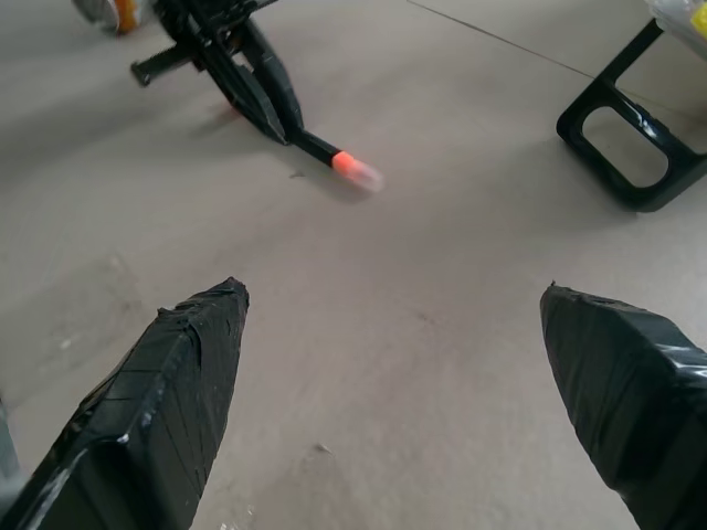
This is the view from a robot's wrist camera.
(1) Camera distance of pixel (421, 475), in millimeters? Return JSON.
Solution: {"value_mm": 154}
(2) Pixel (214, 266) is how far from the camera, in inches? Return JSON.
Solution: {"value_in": 8.7}
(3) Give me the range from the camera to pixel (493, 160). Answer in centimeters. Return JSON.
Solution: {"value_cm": 25.3}
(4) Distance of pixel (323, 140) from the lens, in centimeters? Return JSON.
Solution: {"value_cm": 26.1}
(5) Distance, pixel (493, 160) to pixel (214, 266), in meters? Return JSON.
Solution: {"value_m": 0.167}
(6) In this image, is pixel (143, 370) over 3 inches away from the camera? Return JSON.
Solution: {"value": false}
